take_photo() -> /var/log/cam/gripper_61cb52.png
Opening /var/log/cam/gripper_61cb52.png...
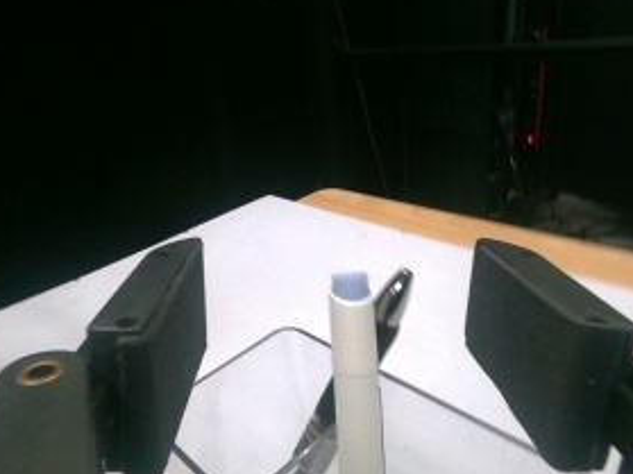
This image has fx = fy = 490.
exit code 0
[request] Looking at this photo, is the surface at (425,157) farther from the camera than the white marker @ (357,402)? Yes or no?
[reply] Yes.
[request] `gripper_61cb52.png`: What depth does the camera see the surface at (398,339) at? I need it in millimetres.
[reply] 335 mm.
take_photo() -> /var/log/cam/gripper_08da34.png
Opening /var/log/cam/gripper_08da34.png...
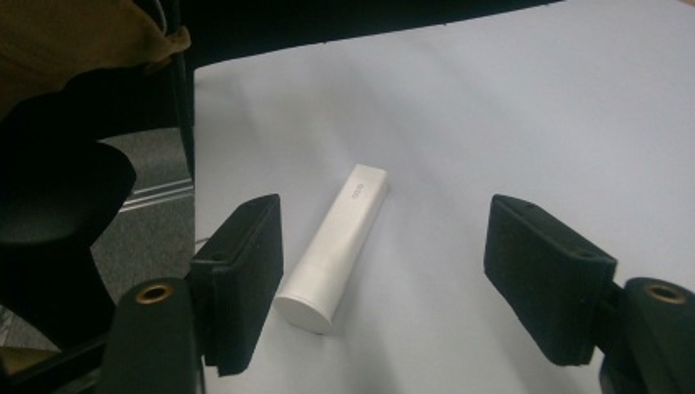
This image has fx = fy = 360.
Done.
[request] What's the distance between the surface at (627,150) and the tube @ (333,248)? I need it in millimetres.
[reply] 205 mm.
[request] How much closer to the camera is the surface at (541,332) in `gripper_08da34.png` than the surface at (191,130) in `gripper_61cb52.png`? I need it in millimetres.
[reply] 1064 mm.
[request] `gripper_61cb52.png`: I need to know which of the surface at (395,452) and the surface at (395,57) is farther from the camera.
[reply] The surface at (395,57).
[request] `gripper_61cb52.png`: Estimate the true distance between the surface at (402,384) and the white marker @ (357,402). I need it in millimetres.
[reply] 31 mm.
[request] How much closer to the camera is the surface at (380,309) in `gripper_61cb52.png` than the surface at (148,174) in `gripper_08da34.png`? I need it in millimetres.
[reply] 1055 mm.
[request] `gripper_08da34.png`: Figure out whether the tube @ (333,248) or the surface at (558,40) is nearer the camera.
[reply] The tube @ (333,248).
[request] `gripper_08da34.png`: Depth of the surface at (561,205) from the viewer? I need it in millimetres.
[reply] 199 mm.
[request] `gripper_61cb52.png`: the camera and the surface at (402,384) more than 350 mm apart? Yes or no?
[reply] No.
